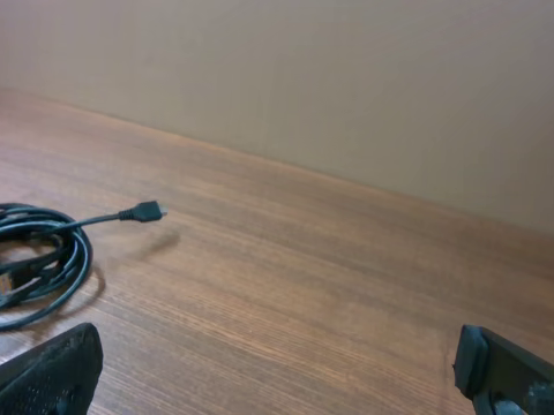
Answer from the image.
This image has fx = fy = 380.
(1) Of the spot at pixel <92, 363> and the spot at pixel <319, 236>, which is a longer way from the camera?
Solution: The spot at pixel <319, 236>.
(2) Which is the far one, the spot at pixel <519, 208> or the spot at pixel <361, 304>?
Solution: The spot at pixel <519, 208>.
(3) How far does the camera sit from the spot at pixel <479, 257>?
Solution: 47.3 cm.
